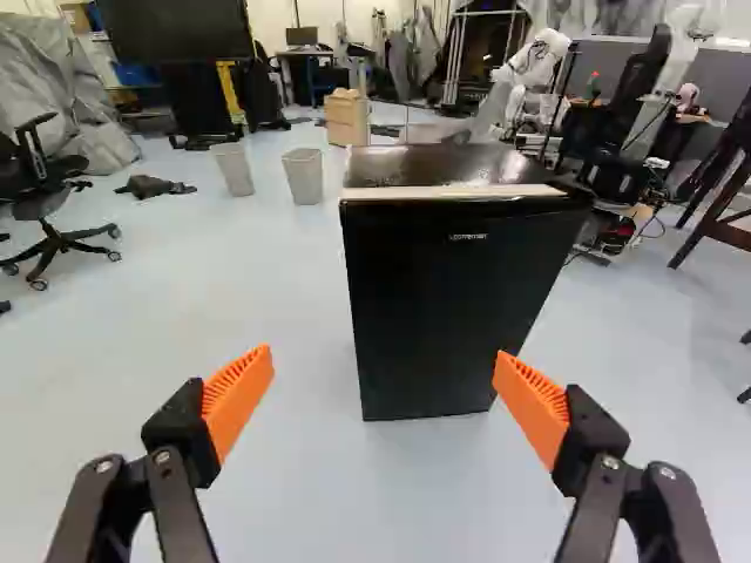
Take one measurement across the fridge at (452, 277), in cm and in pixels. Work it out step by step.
Physical span ≈ 45.5 cm
Edges: (349, 287), (561, 268)
Span in the image = √((561 − 349)² + (287 − 268)²) = 213 px
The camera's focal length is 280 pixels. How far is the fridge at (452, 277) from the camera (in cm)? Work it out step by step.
Distance = focal length × physical span / span in the image = 280 × 45.5 / 213 = 59.8 cm
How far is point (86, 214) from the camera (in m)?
2.241
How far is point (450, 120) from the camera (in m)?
4.882
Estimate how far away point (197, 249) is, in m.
1.810
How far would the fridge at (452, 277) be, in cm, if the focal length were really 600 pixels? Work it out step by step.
Distance = focal length × physical span / span in the image = 600 × 45.5 / 213 = 128.2 cm
